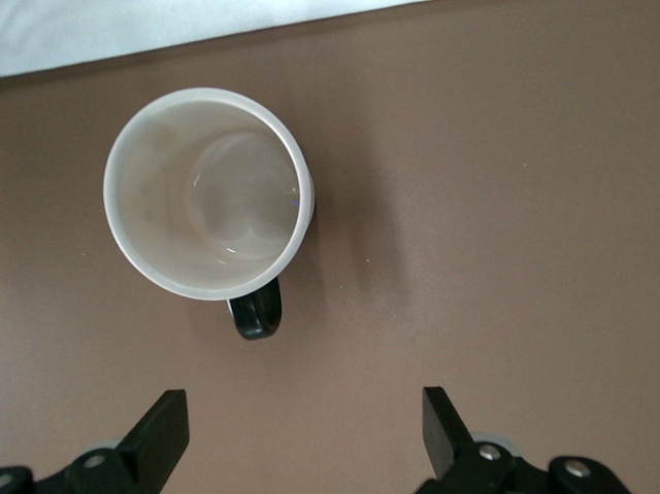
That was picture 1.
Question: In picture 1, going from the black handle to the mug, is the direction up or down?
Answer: up

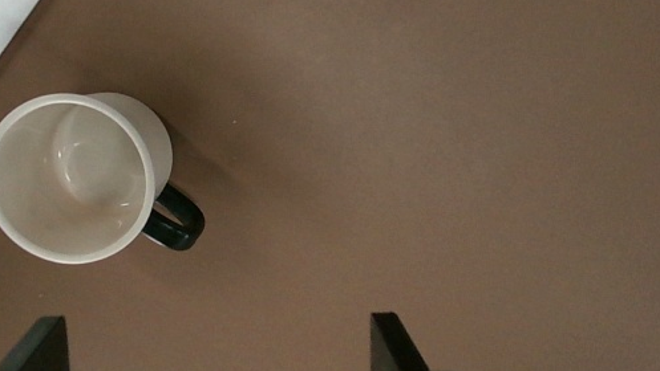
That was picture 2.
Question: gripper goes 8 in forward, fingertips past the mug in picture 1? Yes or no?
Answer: Yes

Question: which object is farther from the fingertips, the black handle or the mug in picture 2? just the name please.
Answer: mug

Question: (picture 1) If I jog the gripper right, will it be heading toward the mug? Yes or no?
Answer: No

